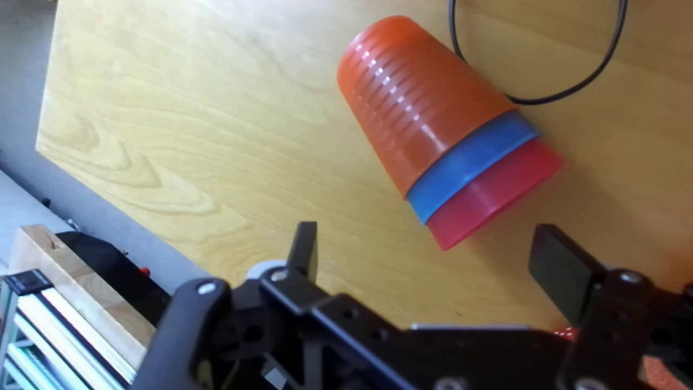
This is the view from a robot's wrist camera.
the orange cup at column 422, row 101 grip opening (millimetres): 60
measured depth of the orange cup at column 422, row 101 (millimetres): 191
